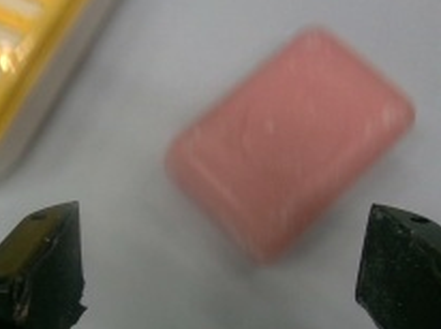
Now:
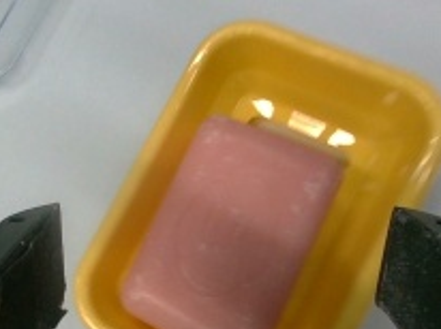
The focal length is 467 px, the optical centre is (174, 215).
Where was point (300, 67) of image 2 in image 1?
out of view
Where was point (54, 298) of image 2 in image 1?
on the gripper
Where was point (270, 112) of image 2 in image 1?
out of view
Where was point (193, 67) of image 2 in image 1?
out of view
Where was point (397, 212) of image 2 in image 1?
on the gripper
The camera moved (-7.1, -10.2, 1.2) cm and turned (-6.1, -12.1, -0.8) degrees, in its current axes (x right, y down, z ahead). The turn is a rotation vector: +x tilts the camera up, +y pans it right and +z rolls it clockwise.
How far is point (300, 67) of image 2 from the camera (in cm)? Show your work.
Match in image 1: out of view, so can't triangulate
Depth by eye ≈ 17.0 cm
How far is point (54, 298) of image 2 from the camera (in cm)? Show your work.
Match in image 1: it moves with the camera, so can't triangulate
Depth by eye ≈ 9.7 cm
